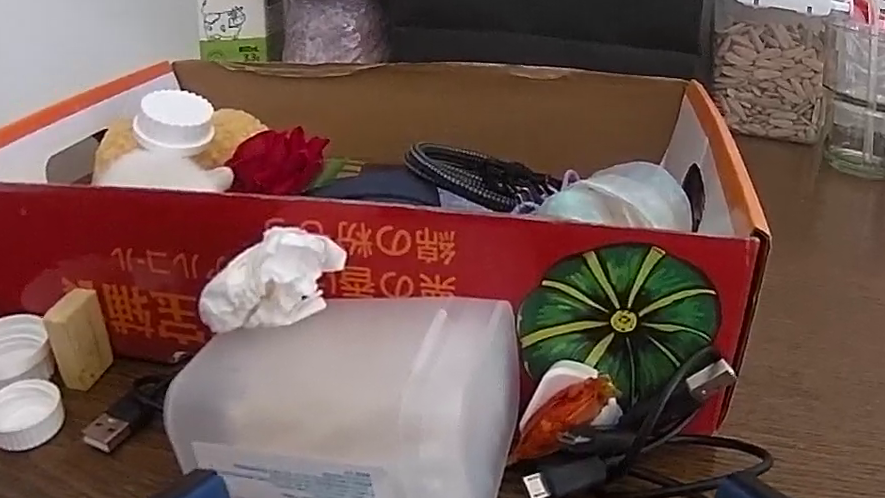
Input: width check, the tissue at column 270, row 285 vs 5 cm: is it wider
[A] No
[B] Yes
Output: [A] No
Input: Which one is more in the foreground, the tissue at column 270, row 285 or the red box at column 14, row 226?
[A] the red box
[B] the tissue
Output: [B] the tissue
